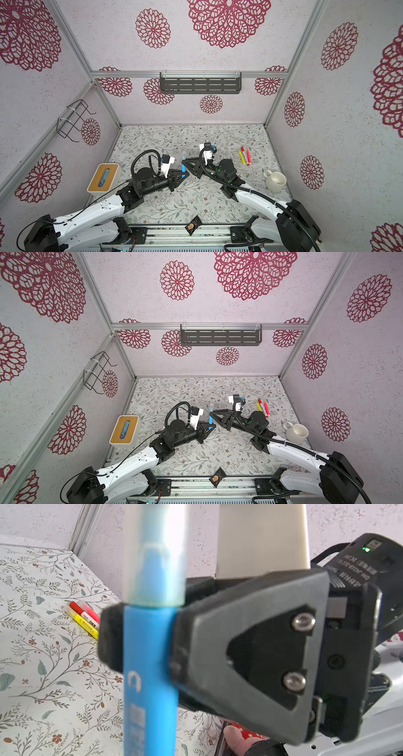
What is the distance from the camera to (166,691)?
2.20 inches

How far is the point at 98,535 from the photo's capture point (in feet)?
2.447

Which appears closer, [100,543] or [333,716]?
[333,716]

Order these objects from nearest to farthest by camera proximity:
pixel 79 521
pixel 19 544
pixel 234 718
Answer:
pixel 234 718
pixel 19 544
pixel 79 521

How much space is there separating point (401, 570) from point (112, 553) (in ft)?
2.460

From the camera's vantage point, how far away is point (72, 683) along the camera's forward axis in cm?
35.9

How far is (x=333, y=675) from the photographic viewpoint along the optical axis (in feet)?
0.390

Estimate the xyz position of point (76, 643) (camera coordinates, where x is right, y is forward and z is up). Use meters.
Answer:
(-0.267, 0.433, -0.025)

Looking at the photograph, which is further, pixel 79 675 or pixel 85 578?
pixel 85 578

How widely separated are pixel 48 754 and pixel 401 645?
426 millimetres

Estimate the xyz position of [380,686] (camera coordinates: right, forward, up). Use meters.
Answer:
(0.154, 0.239, -0.049)

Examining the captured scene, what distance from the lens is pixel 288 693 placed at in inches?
3.86

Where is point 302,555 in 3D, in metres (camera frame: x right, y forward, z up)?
(0.043, 0.116, 0.031)

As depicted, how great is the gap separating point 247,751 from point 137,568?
0.433 metres

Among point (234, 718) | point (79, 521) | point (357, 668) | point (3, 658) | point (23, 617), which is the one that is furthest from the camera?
point (79, 521)

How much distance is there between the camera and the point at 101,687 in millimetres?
401

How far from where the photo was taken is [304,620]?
100 mm

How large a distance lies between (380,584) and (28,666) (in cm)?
43.1

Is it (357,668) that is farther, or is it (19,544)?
(19,544)

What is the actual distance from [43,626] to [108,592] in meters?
0.299

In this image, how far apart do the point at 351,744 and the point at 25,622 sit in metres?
0.570

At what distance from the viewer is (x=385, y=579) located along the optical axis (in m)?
0.172

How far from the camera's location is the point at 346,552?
7.45 inches
